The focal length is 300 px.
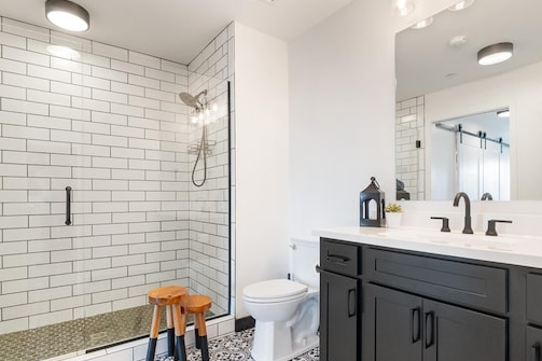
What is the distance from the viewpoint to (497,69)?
5.05 feet

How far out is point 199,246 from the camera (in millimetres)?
2902

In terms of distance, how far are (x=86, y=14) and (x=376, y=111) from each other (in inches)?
87.8

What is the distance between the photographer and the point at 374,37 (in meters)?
2.09

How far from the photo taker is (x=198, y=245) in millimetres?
2918

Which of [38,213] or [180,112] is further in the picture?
[180,112]

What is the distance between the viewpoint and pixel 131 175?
9.54 feet

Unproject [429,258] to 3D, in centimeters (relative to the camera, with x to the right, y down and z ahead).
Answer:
(62, 31, 116)

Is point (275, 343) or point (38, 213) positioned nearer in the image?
point (275, 343)

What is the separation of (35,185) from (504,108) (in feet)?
10.4

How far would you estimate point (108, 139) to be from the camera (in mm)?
2797

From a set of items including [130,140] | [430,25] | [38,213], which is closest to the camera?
[430,25]

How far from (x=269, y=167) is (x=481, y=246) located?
1.75 metres

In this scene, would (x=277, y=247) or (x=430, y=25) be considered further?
(x=277, y=247)

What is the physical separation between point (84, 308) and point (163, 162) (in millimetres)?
1457

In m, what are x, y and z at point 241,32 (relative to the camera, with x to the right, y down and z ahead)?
(-0.23, -1.20, 2.55)

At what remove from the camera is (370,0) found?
212 centimetres

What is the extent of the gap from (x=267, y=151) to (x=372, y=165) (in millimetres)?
920

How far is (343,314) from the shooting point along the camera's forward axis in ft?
4.90

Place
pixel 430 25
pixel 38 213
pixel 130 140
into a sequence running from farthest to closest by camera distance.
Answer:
1. pixel 130 140
2. pixel 38 213
3. pixel 430 25

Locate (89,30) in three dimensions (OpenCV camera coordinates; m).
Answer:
(-1.50, -1.24, 2.63)

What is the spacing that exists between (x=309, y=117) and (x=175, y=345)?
196cm

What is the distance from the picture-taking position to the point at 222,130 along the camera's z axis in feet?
8.59
